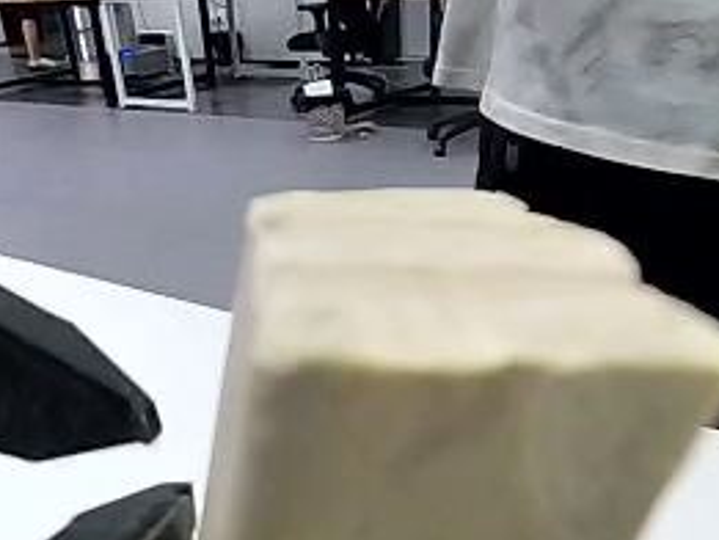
Along the camera's viewing axis, pixel x=651, y=409 is 0.05m out.
The camera sees pixel x=103, y=378 at a depth of 0.14m.
Checking pixel x=533, y=86 against pixel x=285, y=205, the one with less depth is pixel x=285, y=205.
Seen from the camera, pixel x=612, y=263 lies at a depth of 0.06m.
Pixel x=690, y=9 has a depth from the camera of 0.62m.
The camera sees pixel x=557, y=17 at a depth of 0.67m.
